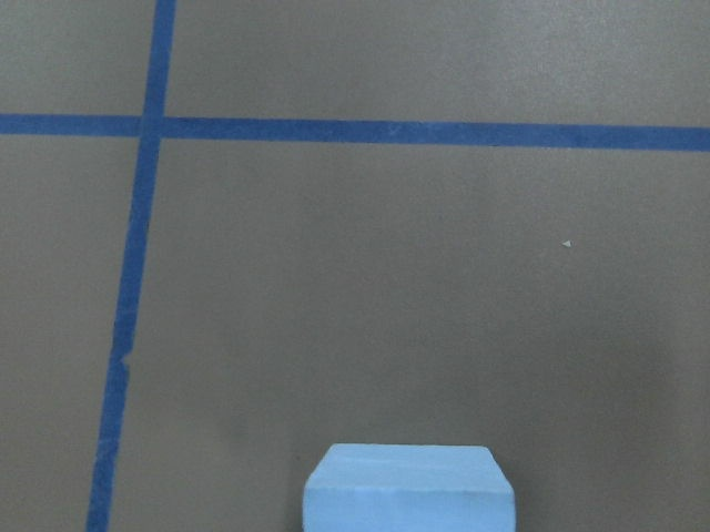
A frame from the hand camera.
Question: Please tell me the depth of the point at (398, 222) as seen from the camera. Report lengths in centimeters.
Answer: 21.3 cm

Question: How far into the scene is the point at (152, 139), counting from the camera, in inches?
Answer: 9.1 in

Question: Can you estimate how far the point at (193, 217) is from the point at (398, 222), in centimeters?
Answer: 8.9 cm

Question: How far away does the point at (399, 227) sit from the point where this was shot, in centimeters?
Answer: 21.2 cm

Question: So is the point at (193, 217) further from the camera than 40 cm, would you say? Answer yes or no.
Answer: no

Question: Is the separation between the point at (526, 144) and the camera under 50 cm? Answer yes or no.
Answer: yes

